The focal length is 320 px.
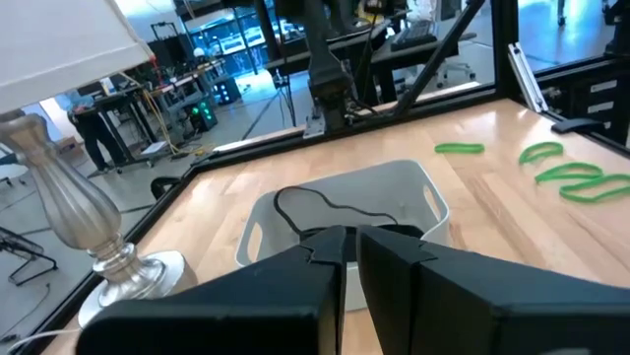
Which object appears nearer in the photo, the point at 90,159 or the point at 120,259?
the point at 120,259

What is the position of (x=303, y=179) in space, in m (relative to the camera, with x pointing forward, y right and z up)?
(0.567, -0.025, 0.002)

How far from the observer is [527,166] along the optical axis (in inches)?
16.55

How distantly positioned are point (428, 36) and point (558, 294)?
3.838ft

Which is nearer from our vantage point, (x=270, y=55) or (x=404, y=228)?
(x=404, y=228)

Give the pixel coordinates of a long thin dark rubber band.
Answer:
(280, 204)

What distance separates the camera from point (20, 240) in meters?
2.351

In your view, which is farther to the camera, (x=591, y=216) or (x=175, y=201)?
(x=175, y=201)

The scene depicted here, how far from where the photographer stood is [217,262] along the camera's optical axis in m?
0.427

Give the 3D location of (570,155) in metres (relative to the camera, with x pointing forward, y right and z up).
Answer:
(0.413, 0.331, 0.034)

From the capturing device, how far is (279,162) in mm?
674

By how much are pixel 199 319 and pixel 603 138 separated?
0.565 m

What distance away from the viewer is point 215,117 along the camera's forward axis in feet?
13.293

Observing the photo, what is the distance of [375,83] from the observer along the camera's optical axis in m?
1.183

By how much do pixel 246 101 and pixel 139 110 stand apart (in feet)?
4.832

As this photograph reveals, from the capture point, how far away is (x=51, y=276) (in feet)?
6.997

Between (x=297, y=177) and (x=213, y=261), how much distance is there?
220 millimetres

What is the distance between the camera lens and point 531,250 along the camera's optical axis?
29.9cm
